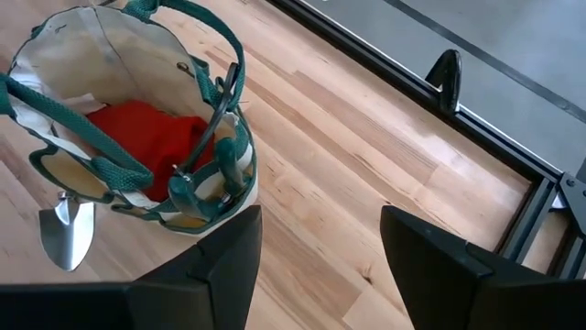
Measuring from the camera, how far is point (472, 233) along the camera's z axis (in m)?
0.335

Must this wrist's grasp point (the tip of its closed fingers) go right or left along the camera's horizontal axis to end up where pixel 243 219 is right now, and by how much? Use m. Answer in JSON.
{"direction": "left", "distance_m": 0.028}

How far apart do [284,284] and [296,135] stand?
0.175m

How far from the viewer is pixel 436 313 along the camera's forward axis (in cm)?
7.2

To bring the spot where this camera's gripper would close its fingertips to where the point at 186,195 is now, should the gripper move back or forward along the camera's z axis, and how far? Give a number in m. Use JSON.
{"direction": "forward", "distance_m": 0.047}

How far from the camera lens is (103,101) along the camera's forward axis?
12.11 inches

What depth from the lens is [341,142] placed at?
1.220 ft

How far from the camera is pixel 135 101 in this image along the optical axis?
0.324m

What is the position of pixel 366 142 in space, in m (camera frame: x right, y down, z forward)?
(0.085, -0.029, 0.374)

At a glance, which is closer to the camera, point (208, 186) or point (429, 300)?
point (429, 300)

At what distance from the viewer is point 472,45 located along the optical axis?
152.5 cm

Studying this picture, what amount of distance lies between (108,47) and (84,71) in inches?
1.36

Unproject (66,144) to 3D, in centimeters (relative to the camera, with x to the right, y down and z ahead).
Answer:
(-15.6, -1.4, 19.6)

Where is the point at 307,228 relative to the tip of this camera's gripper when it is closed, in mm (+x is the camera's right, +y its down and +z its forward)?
(-2, 51, 216)

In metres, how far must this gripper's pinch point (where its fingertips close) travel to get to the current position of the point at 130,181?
0.141

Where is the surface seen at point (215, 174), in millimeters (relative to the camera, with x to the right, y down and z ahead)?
(-59, 7, 209)

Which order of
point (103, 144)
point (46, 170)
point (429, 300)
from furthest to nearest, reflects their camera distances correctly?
point (46, 170), point (103, 144), point (429, 300)

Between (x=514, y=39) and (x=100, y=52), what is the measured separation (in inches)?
76.39

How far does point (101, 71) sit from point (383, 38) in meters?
1.472

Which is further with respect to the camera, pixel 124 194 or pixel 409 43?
pixel 409 43

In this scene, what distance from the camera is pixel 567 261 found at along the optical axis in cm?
30.9

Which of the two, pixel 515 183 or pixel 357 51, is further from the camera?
pixel 357 51

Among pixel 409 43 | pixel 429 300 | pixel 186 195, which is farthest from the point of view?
pixel 409 43

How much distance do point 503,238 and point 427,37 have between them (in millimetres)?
1473

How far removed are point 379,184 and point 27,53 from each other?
1.143ft

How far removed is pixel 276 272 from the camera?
30.4cm

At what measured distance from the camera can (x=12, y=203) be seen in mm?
313
